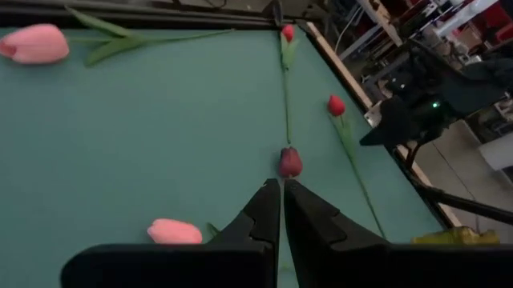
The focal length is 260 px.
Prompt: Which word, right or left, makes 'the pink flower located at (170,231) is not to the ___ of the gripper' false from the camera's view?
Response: left

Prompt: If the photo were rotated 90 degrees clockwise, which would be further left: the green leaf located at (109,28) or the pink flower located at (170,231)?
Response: the pink flower

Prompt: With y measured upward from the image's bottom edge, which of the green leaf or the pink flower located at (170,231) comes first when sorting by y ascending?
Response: the pink flower

